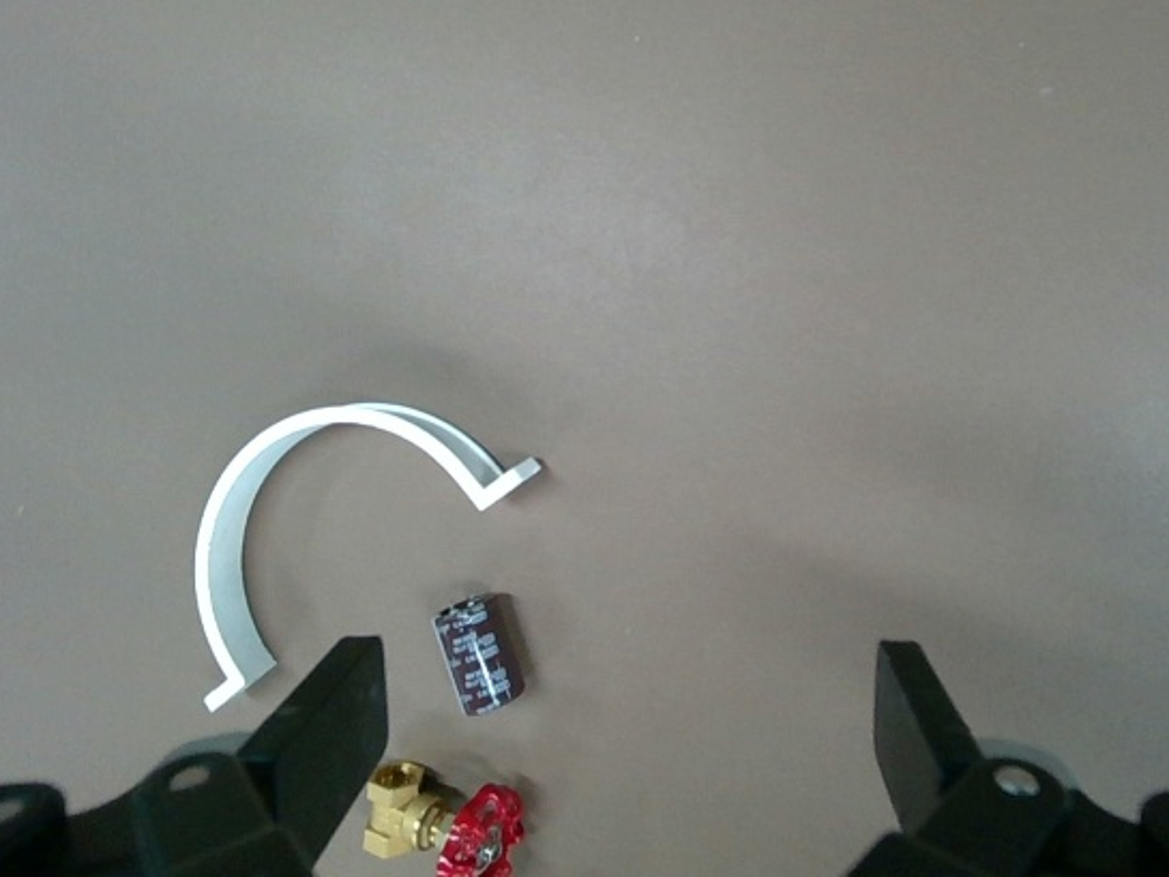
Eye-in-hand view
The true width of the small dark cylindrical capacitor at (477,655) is 3 centimeters.
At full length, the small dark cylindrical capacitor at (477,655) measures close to 5 centimeters.
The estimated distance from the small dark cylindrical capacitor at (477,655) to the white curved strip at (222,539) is 14 centimeters.
